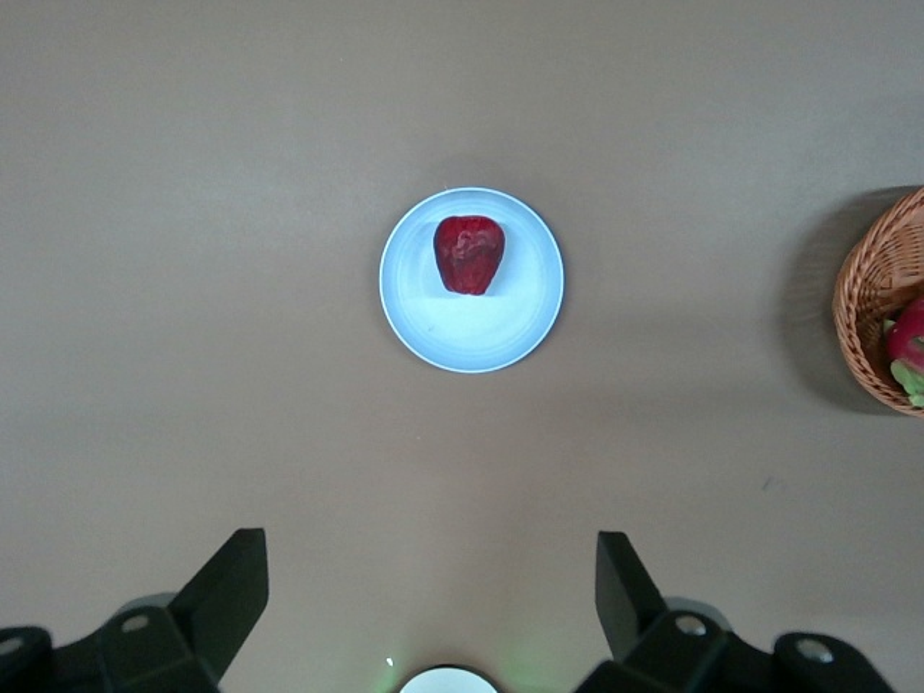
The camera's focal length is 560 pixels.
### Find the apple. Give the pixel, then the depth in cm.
(469, 253), 55.4 centimeters

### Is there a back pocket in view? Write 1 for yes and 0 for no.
0

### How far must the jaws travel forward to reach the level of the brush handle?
brush handle not visible

